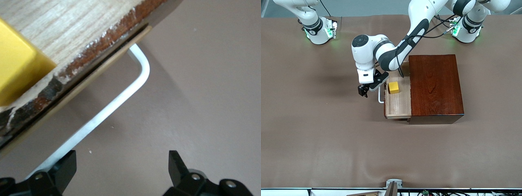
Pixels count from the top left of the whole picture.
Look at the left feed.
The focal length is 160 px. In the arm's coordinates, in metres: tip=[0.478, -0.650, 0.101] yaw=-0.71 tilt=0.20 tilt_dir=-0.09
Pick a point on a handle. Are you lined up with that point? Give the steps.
Handle: at (118, 102)
Going straight down, the gripper lands at: (115, 138)
Gap right in the picture ≈ -0.005 m
Gap up in the picture ≈ 0.058 m
Picture right, in the arm's axes = (cos(yaw), sin(yaw)) = (cos(-0.71), sin(-0.71)) = (0.758, -0.652)
Picture up, in the arm's axes = (-sin(yaw), cos(yaw)) = (0.652, 0.758)
Move = gap right · picture right + gap up · picture up = -0.005 · (0.758, -0.652) + 0.058 · (0.652, 0.758) = (0.034, 0.047) m
Target = tip + move = (0.478, -0.650) + (0.034, 0.047) = (0.512, -0.603) m
Length of the move = √(0.034² + 0.047²) = 0.058 m
Lined up (within 0.02 m)? 0.058 ≥ 0.02, so no
